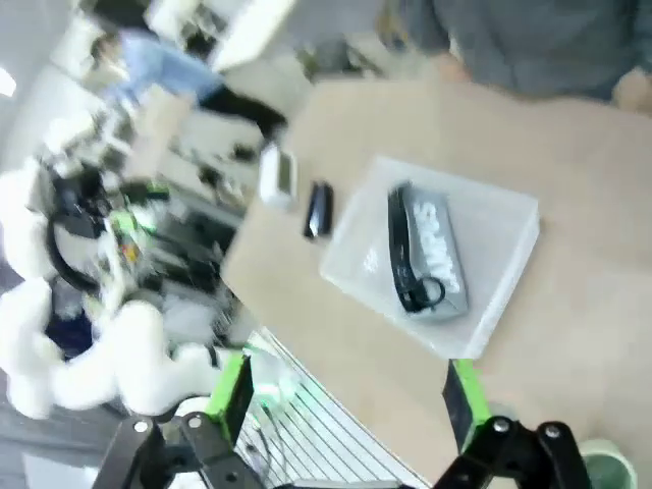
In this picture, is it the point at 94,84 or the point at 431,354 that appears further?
the point at 94,84

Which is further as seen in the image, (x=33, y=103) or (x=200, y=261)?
(x=33, y=103)

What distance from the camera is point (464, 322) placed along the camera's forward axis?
479mm

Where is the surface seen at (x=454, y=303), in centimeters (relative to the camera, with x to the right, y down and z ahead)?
(16.8, 6.7, 46.0)

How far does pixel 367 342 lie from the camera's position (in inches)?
23.07

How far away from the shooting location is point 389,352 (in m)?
0.551

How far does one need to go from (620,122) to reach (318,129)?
66.8 centimetres

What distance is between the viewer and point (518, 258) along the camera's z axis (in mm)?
399

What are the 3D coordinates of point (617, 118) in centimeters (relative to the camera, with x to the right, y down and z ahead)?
(41.8, -19.1, 38.6)

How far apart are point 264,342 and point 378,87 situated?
27.73 inches

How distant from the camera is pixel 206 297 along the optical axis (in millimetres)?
2336

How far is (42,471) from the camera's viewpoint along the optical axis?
1.649 meters

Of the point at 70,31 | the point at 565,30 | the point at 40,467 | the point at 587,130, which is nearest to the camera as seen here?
the point at 565,30

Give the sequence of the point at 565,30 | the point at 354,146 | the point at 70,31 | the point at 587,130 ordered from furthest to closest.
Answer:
the point at 70,31 > the point at 354,146 > the point at 587,130 > the point at 565,30

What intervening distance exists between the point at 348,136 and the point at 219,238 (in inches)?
70.07

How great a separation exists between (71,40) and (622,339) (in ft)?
19.019

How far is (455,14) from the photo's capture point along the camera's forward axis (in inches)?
18.46

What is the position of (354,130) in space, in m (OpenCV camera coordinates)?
(0.060, -0.263, 0.773)

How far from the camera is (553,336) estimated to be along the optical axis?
15.26 inches

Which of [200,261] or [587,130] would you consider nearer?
[587,130]

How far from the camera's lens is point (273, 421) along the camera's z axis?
0.855 meters

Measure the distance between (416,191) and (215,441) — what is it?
0.514m

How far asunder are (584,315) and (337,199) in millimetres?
508
